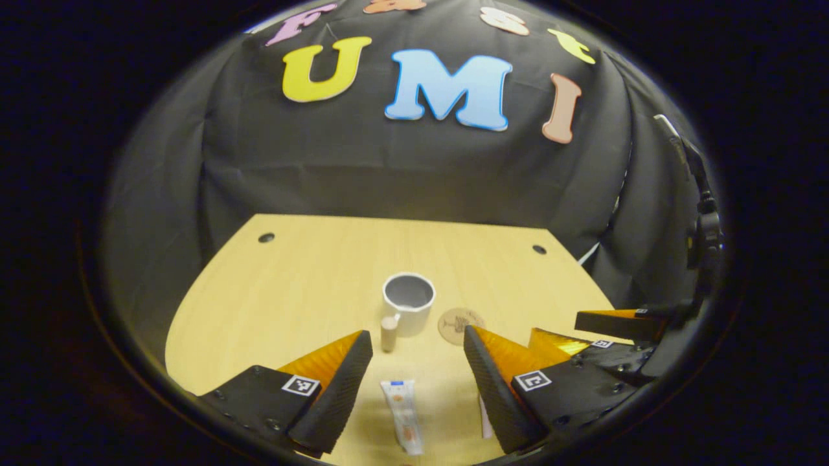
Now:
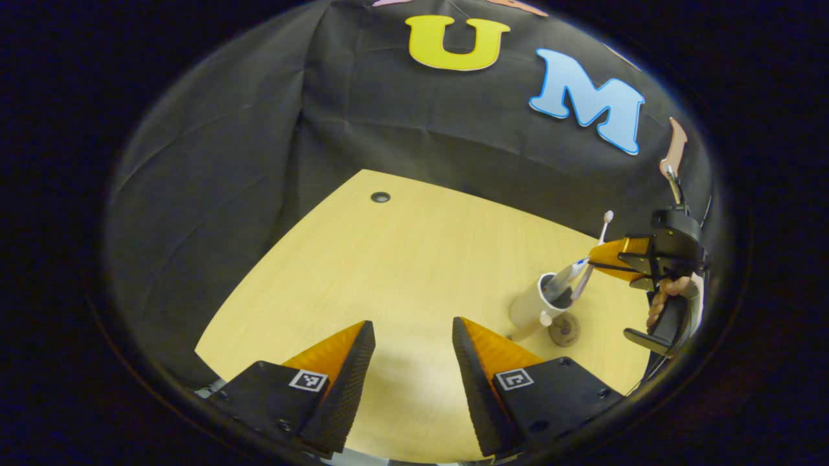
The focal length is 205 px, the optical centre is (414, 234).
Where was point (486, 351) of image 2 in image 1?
on the gripper
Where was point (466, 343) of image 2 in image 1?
on the gripper
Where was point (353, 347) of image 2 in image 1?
on the gripper
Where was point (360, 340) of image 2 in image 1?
on the gripper
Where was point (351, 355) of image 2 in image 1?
on the gripper
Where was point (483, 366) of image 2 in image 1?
on the gripper
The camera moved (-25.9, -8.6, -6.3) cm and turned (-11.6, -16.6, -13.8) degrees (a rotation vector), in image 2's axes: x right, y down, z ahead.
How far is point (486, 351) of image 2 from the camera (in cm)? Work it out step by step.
In image 1: it moves with the camera, so can't triangulate
Depth by eye ≈ 9.3 cm
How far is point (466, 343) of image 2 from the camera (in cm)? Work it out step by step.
In image 1: it moves with the camera, so can't triangulate
Depth by eye ≈ 10.6 cm
